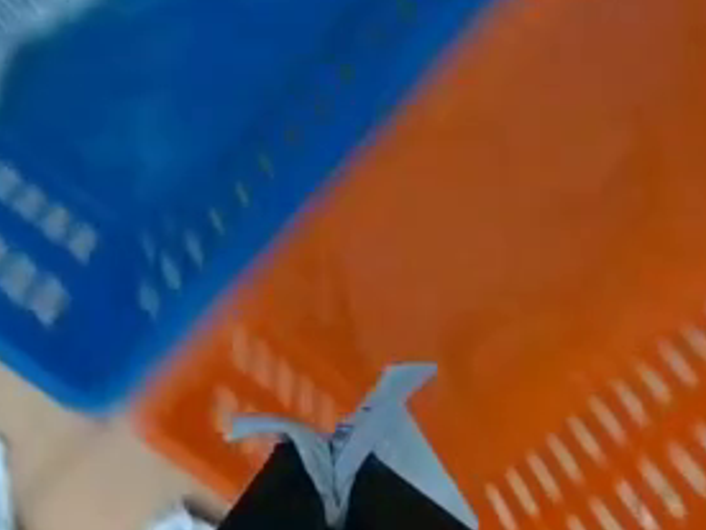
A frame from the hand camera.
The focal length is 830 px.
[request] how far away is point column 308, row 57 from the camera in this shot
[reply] Depth: 6.8 inches.
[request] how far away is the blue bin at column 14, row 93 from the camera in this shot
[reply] Depth: 6.8 inches.
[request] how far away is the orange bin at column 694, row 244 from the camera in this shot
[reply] Depth: 8.0 inches.
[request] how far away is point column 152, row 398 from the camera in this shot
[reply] Depth: 5.8 inches.
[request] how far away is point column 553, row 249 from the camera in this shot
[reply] Depth: 7.9 inches.
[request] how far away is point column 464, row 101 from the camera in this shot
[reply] Depth: 7.3 inches.
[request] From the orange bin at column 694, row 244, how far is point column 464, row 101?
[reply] Best guess: 2.6 inches.
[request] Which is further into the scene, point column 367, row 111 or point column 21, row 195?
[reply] The farther one is point column 21, row 195.
